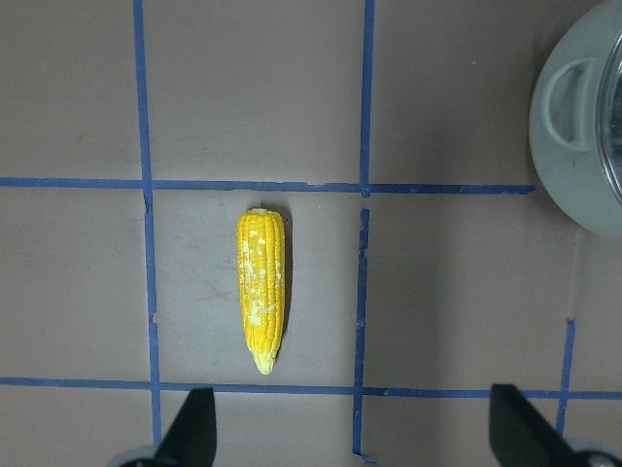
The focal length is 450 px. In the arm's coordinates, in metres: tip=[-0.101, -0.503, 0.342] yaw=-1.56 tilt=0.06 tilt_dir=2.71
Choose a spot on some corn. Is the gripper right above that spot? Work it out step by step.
Corn: at (263, 288)
Spot straight below the gripper: (332, 237)
Error right in the image ≈ -0.074 m
Error up in the image ≈ -0.049 m
Image right, in the arm's axes = (cos(yaw), sin(yaw)) = (cos(-1.56), sin(-1.56)) = (0.011, -1.000)
Image up, in the arm's axes = (-sin(yaw), cos(yaw)) = (1.000, 0.011)
Move = error right × image right + error up × image up = -0.074 × (0.011, -1.000) + (-0.049) × (1.000, 0.011) = (-0.050, 0.073) m
Goal = tip + move = (-0.101, -0.503) + (-0.050, 0.073) = (-0.151, -0.430) m
Distance to move = √((-0.050)² + 0.073²) = 0.088 m
Lined up (within 0.02 m)? 0.088 ≥ 0.02, so no
